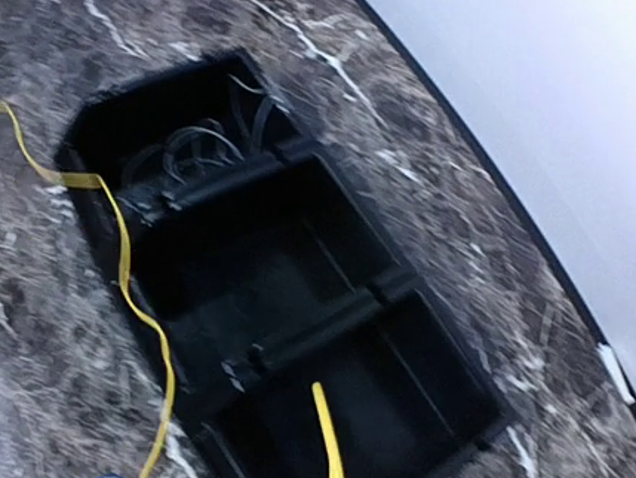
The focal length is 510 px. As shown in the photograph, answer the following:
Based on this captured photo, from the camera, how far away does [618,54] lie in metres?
0.36

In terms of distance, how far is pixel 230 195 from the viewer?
0.35 m

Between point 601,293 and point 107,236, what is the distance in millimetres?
447

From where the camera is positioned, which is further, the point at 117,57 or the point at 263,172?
the point at 117,57

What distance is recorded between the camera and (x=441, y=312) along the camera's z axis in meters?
0.32

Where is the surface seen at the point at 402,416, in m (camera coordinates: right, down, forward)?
(0.063, 0.132, 0.360)

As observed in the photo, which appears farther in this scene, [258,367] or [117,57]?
[117,57]

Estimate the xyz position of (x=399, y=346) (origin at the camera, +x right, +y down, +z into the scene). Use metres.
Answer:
(0.062, 0.082, 0.378)

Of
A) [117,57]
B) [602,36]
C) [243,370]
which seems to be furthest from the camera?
[117,57]

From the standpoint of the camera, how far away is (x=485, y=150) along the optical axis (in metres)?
0.54

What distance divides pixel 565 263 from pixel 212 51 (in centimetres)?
43.2

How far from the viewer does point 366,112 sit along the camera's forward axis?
0.51 meters

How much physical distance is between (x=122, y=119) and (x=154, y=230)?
121mm

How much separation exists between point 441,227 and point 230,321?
0.683 feet

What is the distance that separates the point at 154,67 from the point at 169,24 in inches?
2.93

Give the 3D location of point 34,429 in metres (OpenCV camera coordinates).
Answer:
(-0.202, 0.131, 0.304)

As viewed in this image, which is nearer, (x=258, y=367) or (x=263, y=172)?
(x=258, y=367)

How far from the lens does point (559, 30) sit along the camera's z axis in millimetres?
401

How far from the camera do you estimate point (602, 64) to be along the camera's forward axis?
1.227 feet

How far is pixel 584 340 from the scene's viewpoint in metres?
0.43

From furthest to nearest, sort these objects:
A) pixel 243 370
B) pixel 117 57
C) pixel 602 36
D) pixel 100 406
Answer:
pixel 117 57, pixel 602 36, pixel 100 406, pixel 243 370

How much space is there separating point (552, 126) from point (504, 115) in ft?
0.21

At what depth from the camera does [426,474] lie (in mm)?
276
